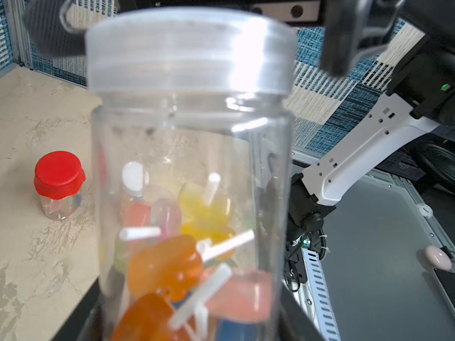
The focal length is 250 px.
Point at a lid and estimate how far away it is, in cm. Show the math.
Position in the image: (59, 178)
Endpoints: (50, 153), (65, 196)
Apparent span = sqrt((65 - 50)^2 + (196 - 153)^2) = 46 px
True span: about 7.0 cm
Distance from the camera = focal length * true span / apparent span = 250 * 7.0 / 46 = 38.0 cm
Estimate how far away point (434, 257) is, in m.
0.593
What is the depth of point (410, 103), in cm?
33.5
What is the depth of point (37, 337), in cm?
31.9
